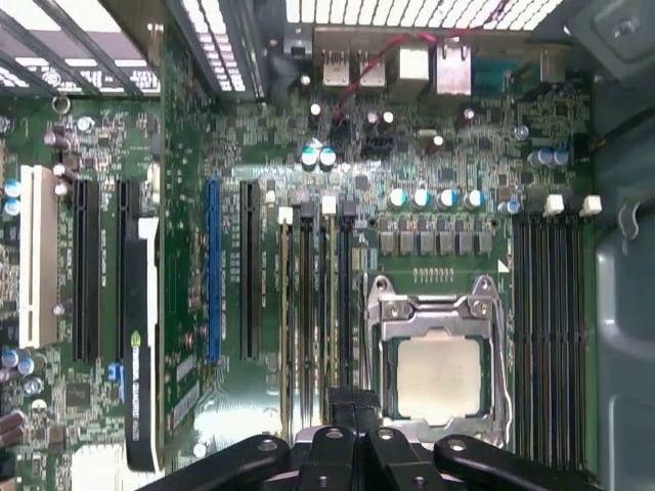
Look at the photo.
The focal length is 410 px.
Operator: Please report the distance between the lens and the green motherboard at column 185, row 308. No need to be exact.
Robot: Roughly 160 mm
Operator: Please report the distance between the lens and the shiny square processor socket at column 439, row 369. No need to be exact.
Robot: Roughly 206 mm
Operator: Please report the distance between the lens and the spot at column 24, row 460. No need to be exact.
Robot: Roughly 200 mm
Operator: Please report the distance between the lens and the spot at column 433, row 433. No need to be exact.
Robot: Roughly 205 mm
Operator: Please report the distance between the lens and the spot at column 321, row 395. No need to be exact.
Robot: Roughly 203 mm
